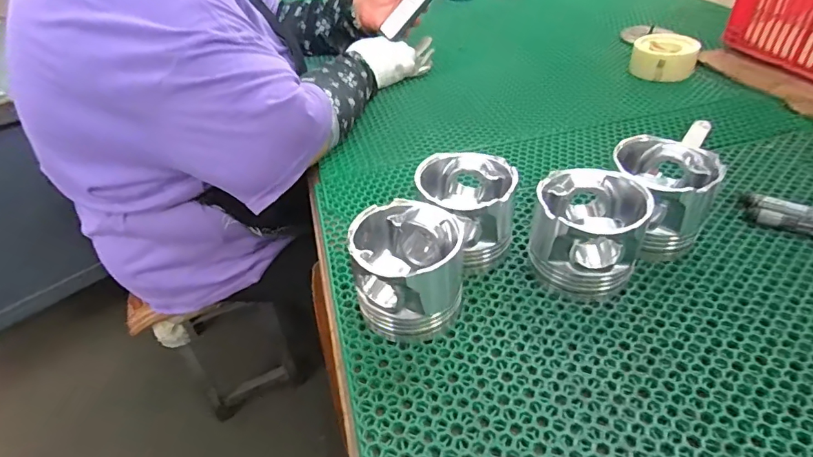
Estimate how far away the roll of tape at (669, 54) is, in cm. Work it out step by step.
Opposite edges: (630, 57), (698, 57)
Actual span ≈ 11.2 cm
Span in the image = 698 − 630 = 68 px
Focal length ≈ 470 px
Depth = focal length × actual span / span in the image = 470 × 11.2 / 68 = 77.4 cm
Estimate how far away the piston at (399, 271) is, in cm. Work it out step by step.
Opposite edges: (405, 199), (405, 342)
Actual span ≈ 12.8 cm
Span in the image = 342 − 199 = 143 px
Depth = focal length × actual span / span in the image = 470 × 12.8 / 143 = 42.1 cm
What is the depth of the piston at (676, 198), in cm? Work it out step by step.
Opposite edges: (664, 138), (664, 261)
Actual span ≈ 12.3 cm
Span in the image = 261 − 138 = 123 px
Depth = focal length × actual span / span in the image = 470 × 12.3 / 123 = 47.0 cm
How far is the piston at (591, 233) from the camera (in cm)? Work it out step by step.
Opposite edges: (591, 168), (591, 300)
Actual span ≈ 12.3 cm
Span in the image = 300 − 168 = 132 px
Depth = focal length × actual span / span in the image = 470 × 12.3 / 132 = 43.8 cm
